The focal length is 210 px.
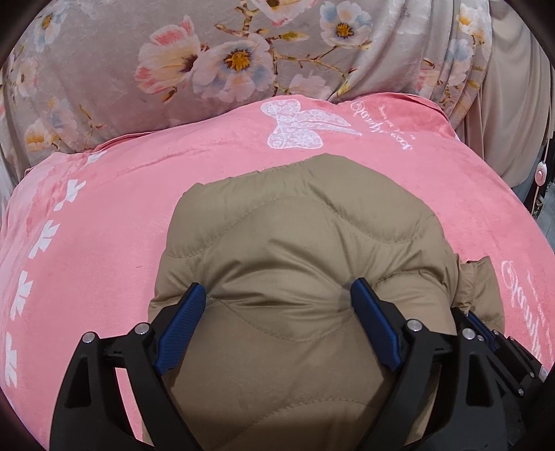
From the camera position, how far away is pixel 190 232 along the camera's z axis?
0.447 ft

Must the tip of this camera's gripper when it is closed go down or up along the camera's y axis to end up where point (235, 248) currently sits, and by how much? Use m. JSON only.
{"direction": "up", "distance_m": 0.022}

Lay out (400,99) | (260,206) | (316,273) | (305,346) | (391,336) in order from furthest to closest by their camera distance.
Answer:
(400,99) > (260,206) > (316,273) > (305,346) > (391,336)

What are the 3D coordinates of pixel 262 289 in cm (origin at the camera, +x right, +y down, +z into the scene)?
(-0.8, 3.4, 10.7)

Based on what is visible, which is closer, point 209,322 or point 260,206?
point 209,322

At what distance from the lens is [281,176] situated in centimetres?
14.9

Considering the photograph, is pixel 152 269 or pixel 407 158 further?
pixel 407 158

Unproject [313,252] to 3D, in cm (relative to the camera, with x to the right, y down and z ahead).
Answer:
(2.0, 1.5, 11.3)

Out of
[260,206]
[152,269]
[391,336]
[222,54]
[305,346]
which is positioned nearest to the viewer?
[391,336]

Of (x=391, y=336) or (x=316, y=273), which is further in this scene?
(x=316, y=273)

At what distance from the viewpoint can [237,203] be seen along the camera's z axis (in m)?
0.138

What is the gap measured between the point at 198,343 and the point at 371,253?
0.113m

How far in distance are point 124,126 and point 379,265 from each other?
722 millimetres

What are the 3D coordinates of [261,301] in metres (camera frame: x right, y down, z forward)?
(-0.008, 0.040, 0.106)

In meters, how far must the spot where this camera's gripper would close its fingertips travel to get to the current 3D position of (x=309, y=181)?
0.069

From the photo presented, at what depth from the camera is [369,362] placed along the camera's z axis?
0.074 metres

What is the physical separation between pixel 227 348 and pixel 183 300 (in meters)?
0.033

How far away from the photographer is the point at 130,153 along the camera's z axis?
423 mm

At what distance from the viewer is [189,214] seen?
0.473 feet

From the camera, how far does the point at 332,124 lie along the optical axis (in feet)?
1.512

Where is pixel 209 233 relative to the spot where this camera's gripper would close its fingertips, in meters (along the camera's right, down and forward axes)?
(-0.043, -0.029, 0.002)

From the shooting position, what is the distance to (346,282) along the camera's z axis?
0.114 metres

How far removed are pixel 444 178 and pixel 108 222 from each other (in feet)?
2.014

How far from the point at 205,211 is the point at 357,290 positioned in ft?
0.355

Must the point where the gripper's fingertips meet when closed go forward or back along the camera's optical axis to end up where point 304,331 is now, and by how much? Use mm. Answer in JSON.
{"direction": "back", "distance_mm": 34}

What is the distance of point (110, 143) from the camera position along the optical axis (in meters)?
0.493

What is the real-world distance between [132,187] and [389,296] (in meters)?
0.431
